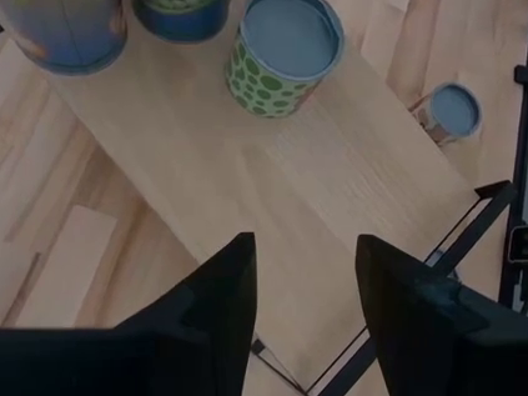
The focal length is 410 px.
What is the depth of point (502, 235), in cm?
49.1
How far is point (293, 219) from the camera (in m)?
0.271
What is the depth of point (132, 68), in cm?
26.5
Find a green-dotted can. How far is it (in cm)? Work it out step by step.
Location: (290, 39)
Endpoints: (237, 35), (331, 69)
Size in pixels = √((331 - 237)² + (69 - 35)²) = 100 px
True size ≈ 5.7 cm
Distance = focal length × true size / size in pixels = 410 × 5.7 / 100 = 23.4 cm
